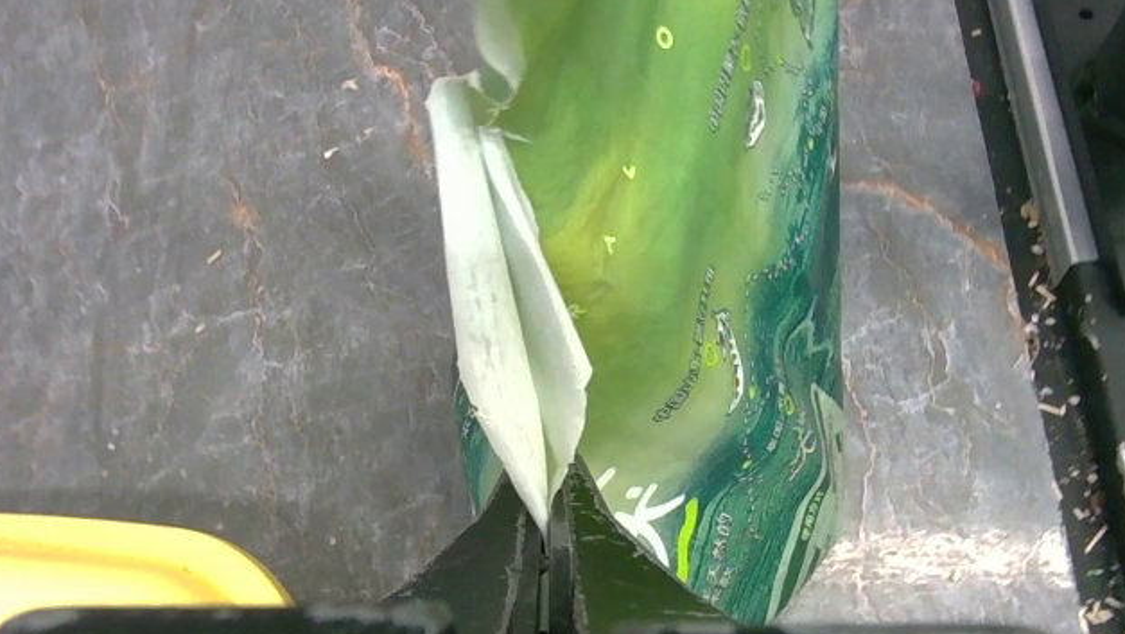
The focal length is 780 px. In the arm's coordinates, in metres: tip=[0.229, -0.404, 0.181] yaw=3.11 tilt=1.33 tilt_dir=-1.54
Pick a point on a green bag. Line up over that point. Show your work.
Green bag: pixel (639, 128)
Going straight down, the gripper lands at: (550, 468)
Offset right in the picture ~ 0.023 m
Offset up in the picture ~ 0.052 m
Picture right, in the arm's axes = (cos(yaw), sin(yaw)) = (cos(3.11), sin(3.11)) = (-1.000, 0.032)
Picture up, in the arm's axes = (-sin(yaw), cos(yaw)) = (-0.032, -1.000)
Move = offset right * picture right + offset up * picture up = 0.023 * (-1.000, 0.032) + 0.052 * (-0.032, -1.000) = (-0.025, -0.051) m
New position = tip + move = (0.229, -0.404) + (-0.025, -0.051) = (0.204, -0.455) m
Length of the move = sqrt((-0.025)**2 + (-0.051)**2) = 0.057 m
Lined up already (within 0.02 m)? 0.057 >= 0.02, so no
